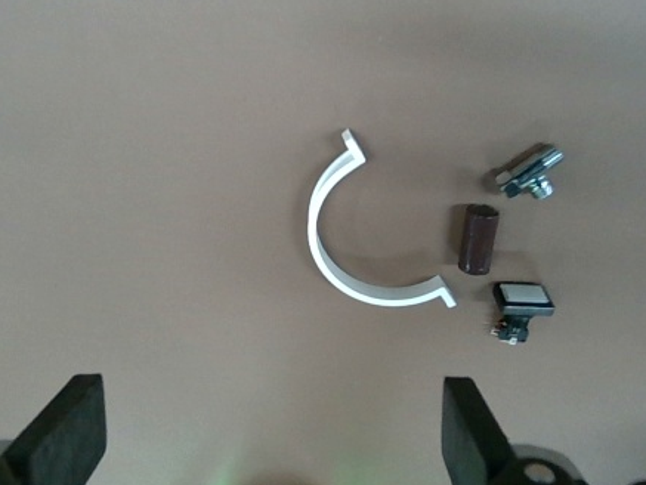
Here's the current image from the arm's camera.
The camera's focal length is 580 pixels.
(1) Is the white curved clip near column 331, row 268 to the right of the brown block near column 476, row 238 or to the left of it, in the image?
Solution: Left.
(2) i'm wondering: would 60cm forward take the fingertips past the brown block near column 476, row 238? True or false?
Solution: True.
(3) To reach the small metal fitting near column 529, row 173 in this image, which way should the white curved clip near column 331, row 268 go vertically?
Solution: Up.
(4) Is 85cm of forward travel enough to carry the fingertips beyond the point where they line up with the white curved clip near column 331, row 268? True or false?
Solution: True.
